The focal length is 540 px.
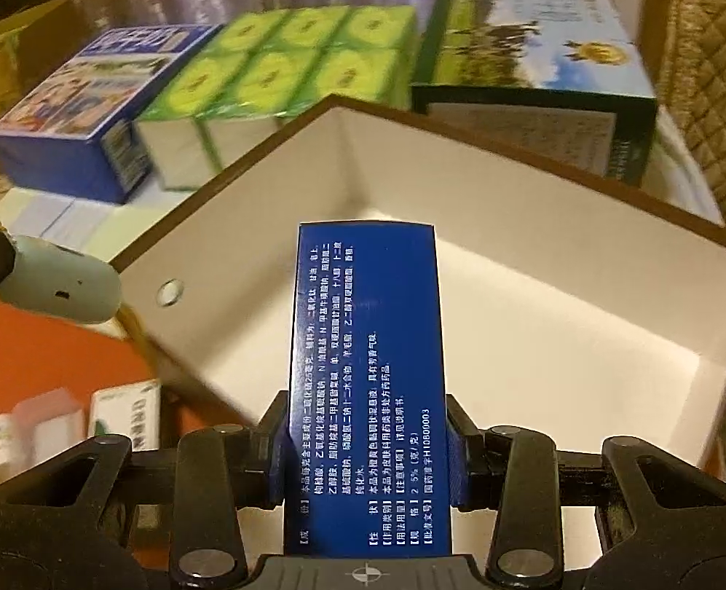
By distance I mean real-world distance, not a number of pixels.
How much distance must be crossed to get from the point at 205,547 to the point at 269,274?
0.388 metres

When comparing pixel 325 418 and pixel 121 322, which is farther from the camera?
pixel 121 322

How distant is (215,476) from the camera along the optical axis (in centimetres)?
7.9

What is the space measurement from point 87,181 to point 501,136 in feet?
1.437

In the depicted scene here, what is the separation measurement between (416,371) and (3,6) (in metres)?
2.083

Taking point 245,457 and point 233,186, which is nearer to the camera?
point 245,457

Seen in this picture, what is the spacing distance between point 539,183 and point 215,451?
0.313m

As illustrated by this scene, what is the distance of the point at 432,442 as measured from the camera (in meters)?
0.109

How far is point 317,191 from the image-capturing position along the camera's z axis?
456mm

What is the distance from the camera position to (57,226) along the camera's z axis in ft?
1.790

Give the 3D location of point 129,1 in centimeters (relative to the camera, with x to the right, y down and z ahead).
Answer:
(-80.0, -99.1, 154.1)

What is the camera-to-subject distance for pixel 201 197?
1.174 feet

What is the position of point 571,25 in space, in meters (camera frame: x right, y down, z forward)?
(0.198, -0.254, 0.446)

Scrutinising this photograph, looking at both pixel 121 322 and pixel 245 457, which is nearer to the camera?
pixel 245 457

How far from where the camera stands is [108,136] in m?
0.507

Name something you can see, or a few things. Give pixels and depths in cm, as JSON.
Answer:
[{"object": "blue medicine carton", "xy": [368, 384], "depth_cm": 11.5}, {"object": "open box", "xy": [513, 297], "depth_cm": 41.0}]

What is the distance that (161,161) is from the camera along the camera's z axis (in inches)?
20.71

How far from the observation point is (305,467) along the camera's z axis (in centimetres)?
10.7
